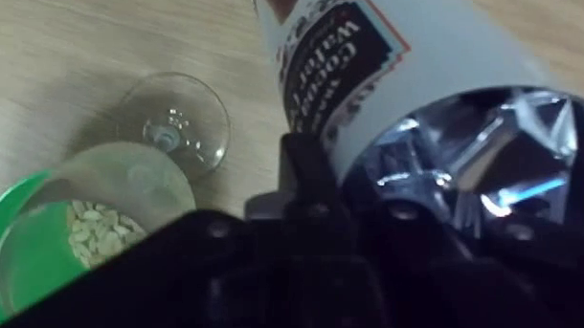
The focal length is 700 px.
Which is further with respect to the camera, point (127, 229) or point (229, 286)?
point (127, 229)

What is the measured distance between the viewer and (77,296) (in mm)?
101

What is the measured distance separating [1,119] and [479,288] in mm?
448

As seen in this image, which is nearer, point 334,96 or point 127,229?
point 334,96

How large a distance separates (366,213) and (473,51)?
0.046m

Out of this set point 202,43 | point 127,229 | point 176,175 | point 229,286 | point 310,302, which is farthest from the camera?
point 202,43

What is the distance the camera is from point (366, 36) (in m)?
0.170

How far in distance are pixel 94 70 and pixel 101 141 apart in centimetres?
5.1

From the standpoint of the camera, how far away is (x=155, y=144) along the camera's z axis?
480 millimetres

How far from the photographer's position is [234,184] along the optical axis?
48.9 centimetres

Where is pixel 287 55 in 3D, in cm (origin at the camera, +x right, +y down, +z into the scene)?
(-0.1, -3.0, 19.7)

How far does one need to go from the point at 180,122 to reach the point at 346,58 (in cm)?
31.9

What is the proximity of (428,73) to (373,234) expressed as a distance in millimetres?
41

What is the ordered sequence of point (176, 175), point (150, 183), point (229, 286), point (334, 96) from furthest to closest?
point (176, 175)
point (150, 183)
point (334, 96)
point (229, 286)

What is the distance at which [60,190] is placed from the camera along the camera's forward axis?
0.287 m

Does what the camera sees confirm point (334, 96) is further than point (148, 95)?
No

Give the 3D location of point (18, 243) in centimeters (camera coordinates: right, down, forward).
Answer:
(-11.5, 3.4, 28.8)

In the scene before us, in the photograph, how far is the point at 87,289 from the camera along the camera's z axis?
4.02 inches

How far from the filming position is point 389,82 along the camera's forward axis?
0.511 ft

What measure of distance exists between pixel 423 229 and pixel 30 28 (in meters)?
0.401

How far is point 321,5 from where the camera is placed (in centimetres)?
19.2

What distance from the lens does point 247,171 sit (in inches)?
19.10

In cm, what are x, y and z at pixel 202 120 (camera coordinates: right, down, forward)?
(-6.1, -3.0, 47.4)
